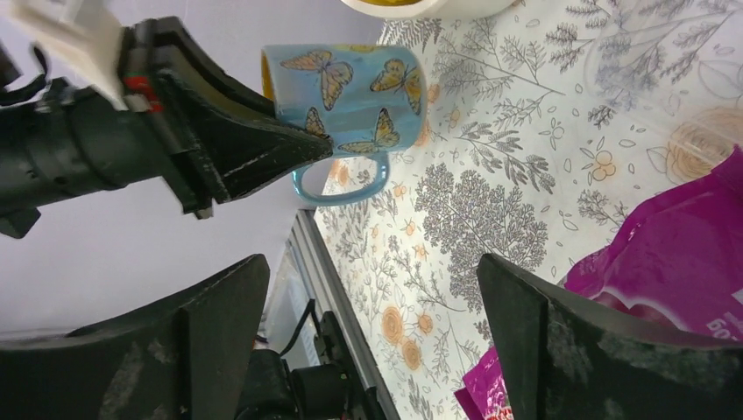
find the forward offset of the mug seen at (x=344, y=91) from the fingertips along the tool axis The forward distance from the fingertips along the gripper's pointing direction to the mug seen at (x=344, y=91) is 145 millimeters.
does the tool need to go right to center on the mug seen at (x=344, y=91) no
